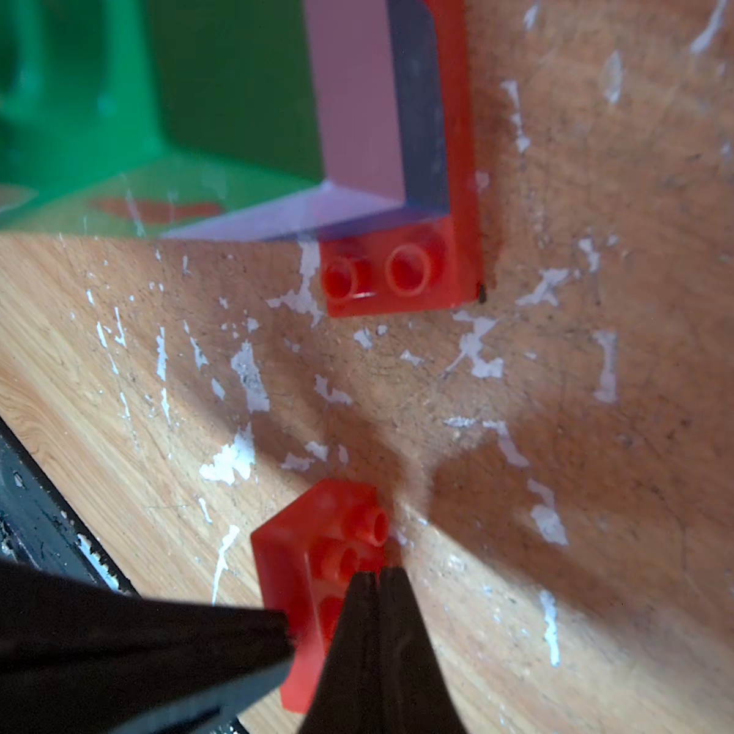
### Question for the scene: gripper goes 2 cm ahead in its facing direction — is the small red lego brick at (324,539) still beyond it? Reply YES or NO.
NO

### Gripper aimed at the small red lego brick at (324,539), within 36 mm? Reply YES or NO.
YES

